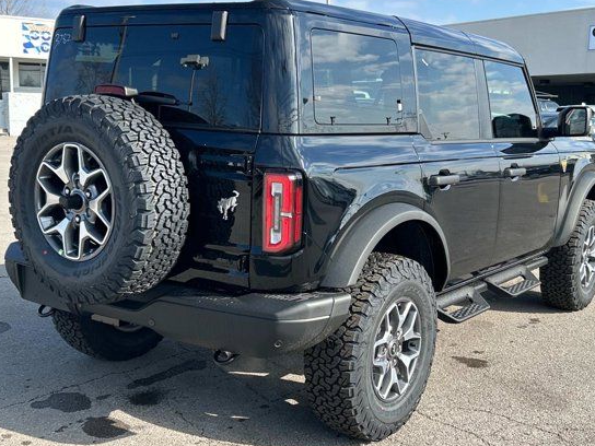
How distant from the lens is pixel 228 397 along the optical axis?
12.9 ft

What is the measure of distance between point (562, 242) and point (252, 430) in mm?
3121

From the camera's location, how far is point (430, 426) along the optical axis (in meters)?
3.59

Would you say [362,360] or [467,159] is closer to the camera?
[362,360]

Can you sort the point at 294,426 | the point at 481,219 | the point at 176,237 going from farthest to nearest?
the point at 481,219
the point at 294,426
the point at 176,237

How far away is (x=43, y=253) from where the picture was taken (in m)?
3.16

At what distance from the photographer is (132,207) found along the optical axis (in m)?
2.84

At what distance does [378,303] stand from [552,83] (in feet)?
115

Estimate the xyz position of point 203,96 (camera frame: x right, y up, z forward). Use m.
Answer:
(-0.44, 0.59, 3.22)

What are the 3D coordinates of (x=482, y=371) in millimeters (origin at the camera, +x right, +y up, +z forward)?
(1187, -949, 4376)

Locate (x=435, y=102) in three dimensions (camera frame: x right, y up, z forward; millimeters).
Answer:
(807, 705, 4002)

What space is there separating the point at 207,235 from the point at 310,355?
760mm

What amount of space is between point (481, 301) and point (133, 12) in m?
2.70

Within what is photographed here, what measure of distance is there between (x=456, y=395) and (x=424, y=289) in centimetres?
82

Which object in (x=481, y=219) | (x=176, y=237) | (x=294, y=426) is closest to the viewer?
(x=176, y=237)

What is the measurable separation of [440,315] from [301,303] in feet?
4.57

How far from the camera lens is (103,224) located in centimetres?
303

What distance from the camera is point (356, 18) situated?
11.4 feet

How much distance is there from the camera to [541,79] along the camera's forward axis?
1292 inches

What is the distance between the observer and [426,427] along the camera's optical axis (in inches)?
141

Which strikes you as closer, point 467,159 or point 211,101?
point 211,101

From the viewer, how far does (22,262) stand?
3.63 m

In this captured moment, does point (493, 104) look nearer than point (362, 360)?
No
